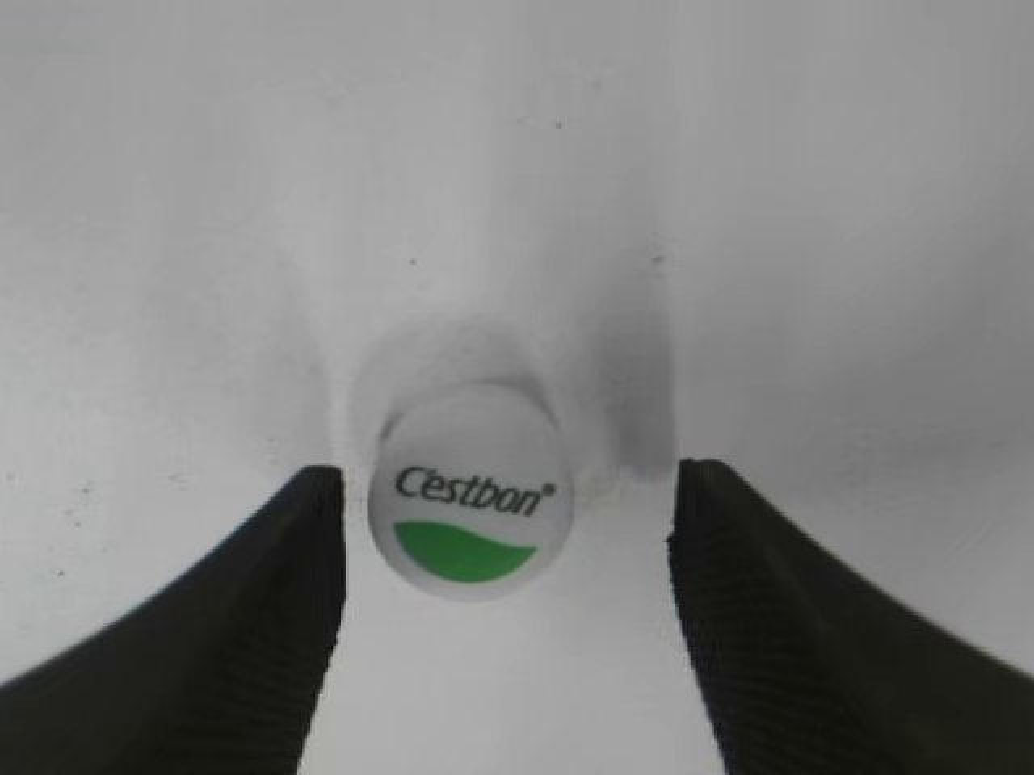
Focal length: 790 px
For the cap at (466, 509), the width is 1 inch.
